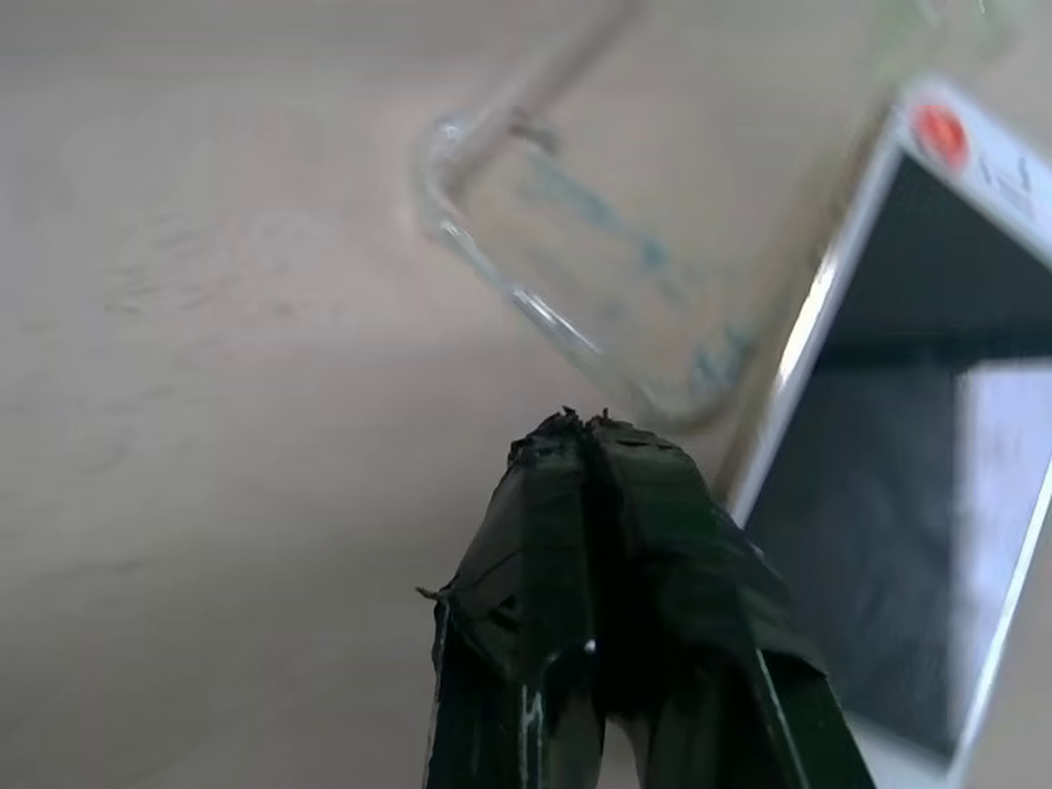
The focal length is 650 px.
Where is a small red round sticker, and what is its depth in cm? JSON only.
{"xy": [941, 130], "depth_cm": 12.7}
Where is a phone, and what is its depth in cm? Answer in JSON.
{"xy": [911, 559], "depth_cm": 10.6}
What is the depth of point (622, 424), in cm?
9.1
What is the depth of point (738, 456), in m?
0.11
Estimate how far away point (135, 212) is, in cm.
10.4
